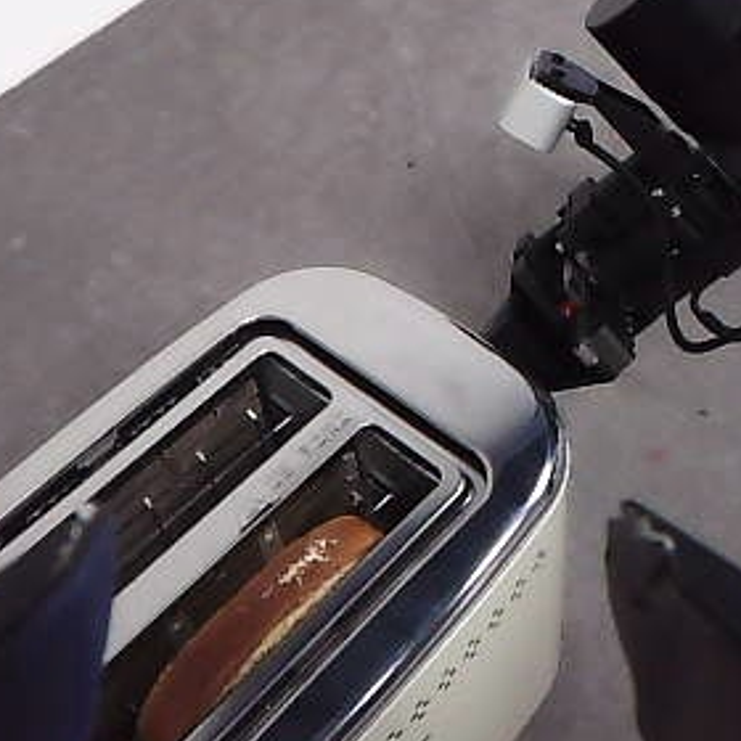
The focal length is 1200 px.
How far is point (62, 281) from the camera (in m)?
0.73
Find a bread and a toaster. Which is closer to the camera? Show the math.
Bread: at (318, 559), depth ≈ 39.3 cm
Toaster: at (324, 400), depth ≈ 43.9 cm
Comparison: 39.3 < 43.9
Closer: bread
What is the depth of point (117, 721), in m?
0.37
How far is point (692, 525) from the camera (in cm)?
58.7
